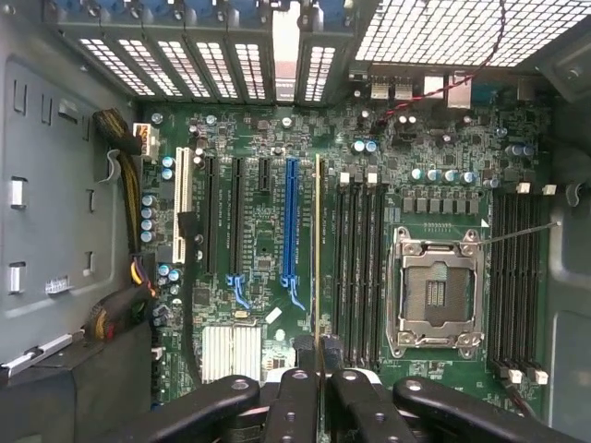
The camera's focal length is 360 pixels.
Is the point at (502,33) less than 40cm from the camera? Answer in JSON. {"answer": true}
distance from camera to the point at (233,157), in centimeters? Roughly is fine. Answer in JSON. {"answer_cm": 28}
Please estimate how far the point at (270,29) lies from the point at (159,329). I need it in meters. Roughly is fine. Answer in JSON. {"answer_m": 0.23}
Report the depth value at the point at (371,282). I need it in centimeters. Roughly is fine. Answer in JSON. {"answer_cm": 28}
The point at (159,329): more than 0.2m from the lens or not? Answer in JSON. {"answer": true}
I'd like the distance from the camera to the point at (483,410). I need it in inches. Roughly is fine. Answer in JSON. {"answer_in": 3}
